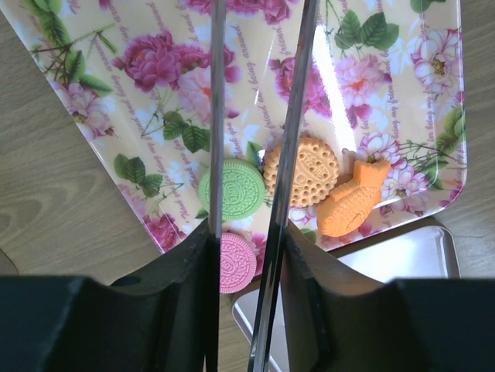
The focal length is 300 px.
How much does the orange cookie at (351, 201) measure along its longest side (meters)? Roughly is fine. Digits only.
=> 0.06
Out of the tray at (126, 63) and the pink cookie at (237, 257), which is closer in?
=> tray
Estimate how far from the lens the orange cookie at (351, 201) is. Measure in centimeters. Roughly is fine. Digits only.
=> 20
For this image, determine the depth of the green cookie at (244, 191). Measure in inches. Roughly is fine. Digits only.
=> 8
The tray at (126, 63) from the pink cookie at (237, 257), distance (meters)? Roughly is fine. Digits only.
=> 0.14
